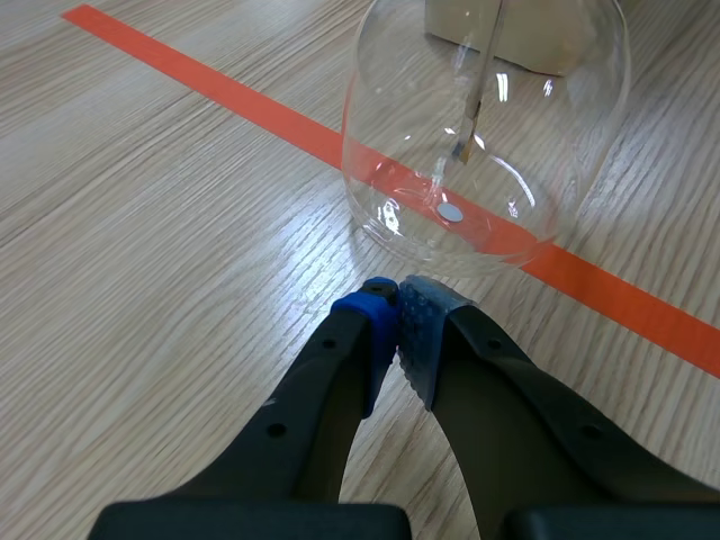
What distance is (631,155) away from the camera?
0.712 ft

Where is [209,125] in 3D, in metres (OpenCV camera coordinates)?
(-0.079, -0.079, 0.226)

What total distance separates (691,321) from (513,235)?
74mm

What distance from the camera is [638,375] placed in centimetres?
15.6

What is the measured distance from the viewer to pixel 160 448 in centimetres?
14.3

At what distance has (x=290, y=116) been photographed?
0.229 metres

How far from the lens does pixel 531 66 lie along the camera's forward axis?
0.251m

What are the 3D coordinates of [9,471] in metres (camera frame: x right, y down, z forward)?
(-0.113, 0.061, 0.140)

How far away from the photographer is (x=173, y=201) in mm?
198

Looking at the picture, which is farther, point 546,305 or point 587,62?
point 587,62

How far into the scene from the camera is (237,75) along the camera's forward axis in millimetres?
248

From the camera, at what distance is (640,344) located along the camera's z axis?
163mm

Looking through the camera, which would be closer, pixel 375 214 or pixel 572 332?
pixel 572 332

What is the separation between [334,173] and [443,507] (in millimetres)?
145

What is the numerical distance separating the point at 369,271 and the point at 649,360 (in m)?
0.109

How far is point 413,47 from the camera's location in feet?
0.856

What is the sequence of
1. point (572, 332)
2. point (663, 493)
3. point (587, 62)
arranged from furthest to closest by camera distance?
point (587, 62), point (572, 332), point (663, 493)

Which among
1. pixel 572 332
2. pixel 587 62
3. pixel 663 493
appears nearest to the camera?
pixel 663 493

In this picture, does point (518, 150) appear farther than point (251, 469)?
Yes

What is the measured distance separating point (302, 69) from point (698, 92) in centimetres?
22.2

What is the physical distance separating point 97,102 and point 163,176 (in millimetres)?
74

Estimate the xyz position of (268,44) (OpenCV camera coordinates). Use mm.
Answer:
(-58, -142, 264)

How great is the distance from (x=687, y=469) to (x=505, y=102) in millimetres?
185
